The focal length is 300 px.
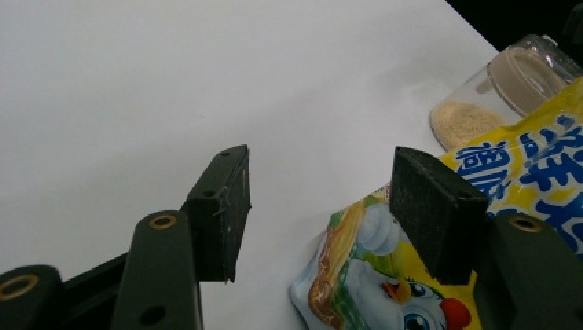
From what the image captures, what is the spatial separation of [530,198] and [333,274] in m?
0.093

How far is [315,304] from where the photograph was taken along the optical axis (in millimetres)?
162

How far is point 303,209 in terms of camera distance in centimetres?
22.2

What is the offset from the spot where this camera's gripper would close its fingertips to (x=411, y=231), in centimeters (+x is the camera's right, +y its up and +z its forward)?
(2.7, -1.8, -2.1)

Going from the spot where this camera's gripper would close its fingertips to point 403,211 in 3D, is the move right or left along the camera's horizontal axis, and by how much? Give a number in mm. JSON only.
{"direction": "right", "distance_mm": 26}

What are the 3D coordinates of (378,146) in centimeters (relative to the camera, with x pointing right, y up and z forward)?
(8.3, 1.8, 28.5)

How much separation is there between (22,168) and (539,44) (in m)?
0.431

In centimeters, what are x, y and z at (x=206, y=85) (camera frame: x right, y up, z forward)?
(-6.9, 6.5, 24.3)

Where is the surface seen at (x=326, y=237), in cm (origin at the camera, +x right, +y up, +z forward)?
(2.2, -4.4, 18.5)

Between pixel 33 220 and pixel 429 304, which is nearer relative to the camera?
pixel 429 304

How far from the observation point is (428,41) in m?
0.423

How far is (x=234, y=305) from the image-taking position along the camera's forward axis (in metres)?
0.174

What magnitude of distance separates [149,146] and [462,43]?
481 mm

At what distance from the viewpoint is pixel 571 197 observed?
95 millimetres

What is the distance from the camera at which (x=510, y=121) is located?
26.8cm

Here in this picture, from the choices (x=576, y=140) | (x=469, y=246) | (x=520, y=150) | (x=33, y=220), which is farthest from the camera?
(x=33, y=220)

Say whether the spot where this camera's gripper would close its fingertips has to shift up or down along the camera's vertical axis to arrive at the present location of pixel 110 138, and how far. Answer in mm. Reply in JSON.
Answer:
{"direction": "up", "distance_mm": 20}

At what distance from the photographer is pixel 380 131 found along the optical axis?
0.970 ft

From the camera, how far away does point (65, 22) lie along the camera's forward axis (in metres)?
0.223

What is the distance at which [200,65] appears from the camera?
9.89 inches

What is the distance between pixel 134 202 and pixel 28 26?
0.508 ft

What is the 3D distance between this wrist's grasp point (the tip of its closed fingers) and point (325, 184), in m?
0.130

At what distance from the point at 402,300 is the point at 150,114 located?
0.195 m

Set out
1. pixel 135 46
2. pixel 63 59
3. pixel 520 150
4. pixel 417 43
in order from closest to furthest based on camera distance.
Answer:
pixel 520 150 < pixel 63 59 < pixel 135 46 < pixel 417 43

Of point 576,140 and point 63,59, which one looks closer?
point 576,140

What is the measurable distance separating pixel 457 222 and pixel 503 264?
13mm

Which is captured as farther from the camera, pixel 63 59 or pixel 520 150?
pixel 63 59
